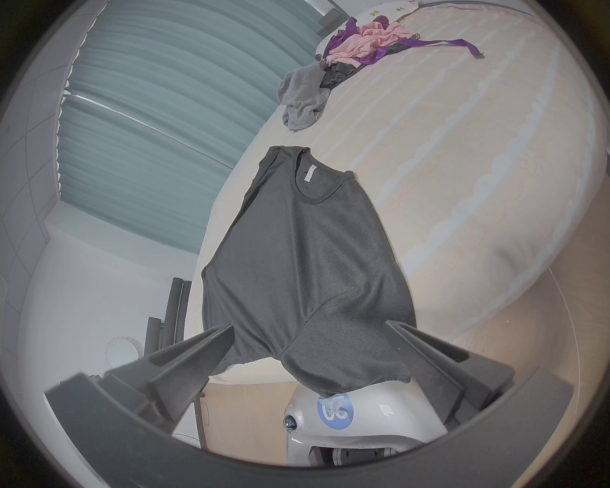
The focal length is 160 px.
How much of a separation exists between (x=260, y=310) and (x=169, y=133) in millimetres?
1902

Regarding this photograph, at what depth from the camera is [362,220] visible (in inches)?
6.74

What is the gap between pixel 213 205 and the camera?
145.6 centimetres

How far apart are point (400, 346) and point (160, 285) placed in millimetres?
2755

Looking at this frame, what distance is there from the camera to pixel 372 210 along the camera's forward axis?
16.5 cm

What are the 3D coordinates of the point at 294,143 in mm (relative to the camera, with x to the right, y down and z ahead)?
(-26, -270, 397)

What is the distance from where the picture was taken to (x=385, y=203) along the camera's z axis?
15.8cm

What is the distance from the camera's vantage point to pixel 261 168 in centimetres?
44.0

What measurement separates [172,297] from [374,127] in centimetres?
262.2

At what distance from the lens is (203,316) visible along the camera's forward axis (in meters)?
0.485

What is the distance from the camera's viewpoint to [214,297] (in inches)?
17.58

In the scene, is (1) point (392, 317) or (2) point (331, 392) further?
(2) point (331, 392)

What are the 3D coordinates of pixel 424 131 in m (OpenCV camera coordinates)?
(0.138, -0.129, 0.139)

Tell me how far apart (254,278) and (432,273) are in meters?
0.276

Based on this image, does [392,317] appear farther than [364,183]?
No

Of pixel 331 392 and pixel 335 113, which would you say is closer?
pixel 331 392

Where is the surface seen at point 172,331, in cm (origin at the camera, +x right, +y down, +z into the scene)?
(-165.1, 108.2, 154.6)

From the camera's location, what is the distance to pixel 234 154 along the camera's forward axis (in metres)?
1.470

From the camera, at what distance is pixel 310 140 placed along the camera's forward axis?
1.097 ft

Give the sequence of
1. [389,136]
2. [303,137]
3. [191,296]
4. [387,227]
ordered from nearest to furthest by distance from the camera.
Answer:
[387,227], [389,136], [303,137], [191,296]

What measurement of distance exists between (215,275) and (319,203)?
452mm

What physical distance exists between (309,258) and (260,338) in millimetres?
148

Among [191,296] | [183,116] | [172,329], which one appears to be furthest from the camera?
[172,329]
